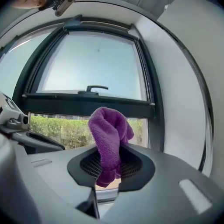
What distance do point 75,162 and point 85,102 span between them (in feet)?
1.02

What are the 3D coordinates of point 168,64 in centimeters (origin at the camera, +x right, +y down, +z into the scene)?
(39.1, -32.7, 31.2)

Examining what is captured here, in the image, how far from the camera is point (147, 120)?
1.571 feet

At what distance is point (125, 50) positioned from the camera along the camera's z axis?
52.1 centimetres

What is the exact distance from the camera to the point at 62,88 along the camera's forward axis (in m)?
0.36

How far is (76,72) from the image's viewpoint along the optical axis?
1.278 feet

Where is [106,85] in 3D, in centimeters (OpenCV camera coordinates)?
(-3.8, -17.9, 42.8)

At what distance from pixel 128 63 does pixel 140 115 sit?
1.548 ft

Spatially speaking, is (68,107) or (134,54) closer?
(68,107)

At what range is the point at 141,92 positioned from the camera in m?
0.49

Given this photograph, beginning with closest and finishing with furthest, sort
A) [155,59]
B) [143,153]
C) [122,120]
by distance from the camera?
[143,153] → [122,120] → [155,59]

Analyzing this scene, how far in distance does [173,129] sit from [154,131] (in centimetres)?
12.8

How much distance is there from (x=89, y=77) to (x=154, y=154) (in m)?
0.49

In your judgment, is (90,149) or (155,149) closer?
(90,149)

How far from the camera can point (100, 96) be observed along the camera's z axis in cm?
32.7

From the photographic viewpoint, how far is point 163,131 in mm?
361

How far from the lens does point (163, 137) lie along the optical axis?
35.5 cm
